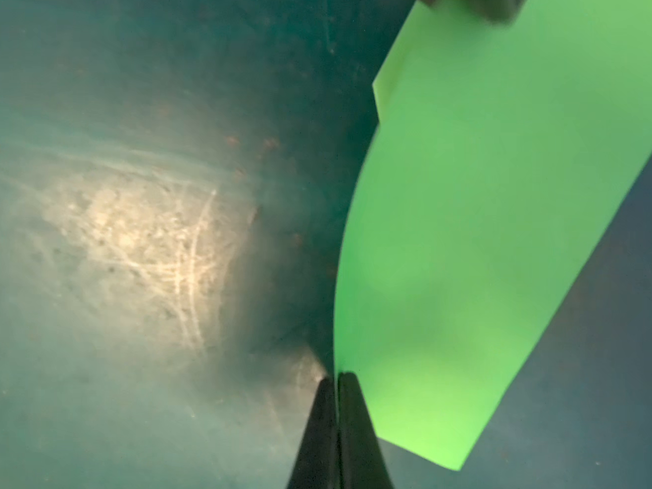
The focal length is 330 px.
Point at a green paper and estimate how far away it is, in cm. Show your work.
Position in the image: (526, 114)
Edges: (384, 67), (617, 208)
Span in the image = √((617 − 384)² + (208 − 67)²) = 272 px
Actual span ≈ 10.1 cm
Depth = focal length × actual span ÷ span in the image = 330 × 10.1 ÷ 272 = 12.3 cm
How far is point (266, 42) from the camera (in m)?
0.105
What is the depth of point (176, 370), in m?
0.116
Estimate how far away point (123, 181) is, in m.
0.106
